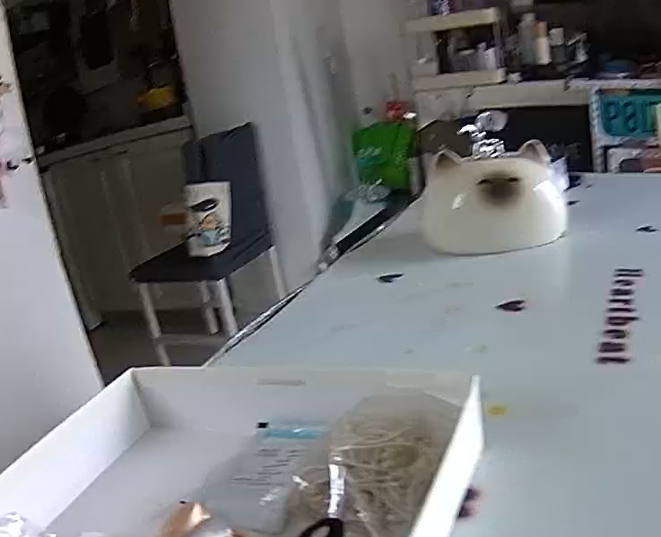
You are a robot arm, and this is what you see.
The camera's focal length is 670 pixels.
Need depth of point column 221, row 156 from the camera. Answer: 2189 mm
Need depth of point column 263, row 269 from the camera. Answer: 2577 mm
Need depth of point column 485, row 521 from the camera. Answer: 334 mm
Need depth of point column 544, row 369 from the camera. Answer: 485 mm
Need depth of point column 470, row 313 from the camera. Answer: 617 mm
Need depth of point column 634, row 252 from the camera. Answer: 703 mm
